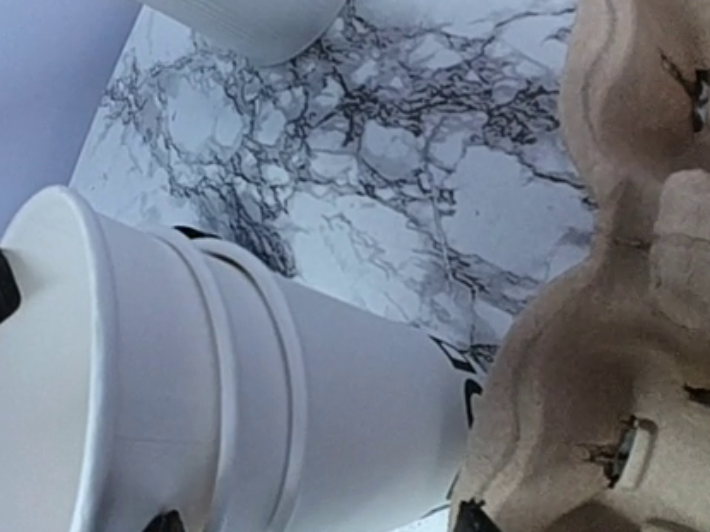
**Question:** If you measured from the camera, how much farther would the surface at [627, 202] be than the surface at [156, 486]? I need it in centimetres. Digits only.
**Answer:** 4.3

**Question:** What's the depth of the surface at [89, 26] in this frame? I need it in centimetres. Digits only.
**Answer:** 52.1

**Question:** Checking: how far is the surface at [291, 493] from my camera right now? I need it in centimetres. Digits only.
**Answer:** 10.9

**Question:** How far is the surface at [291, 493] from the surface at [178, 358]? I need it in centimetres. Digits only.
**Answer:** 3.7

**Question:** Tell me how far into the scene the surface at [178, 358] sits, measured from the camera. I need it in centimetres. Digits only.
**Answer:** 9.3

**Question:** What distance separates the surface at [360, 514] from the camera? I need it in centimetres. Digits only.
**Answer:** 13.4

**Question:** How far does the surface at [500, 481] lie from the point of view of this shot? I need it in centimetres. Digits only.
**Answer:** 13.6

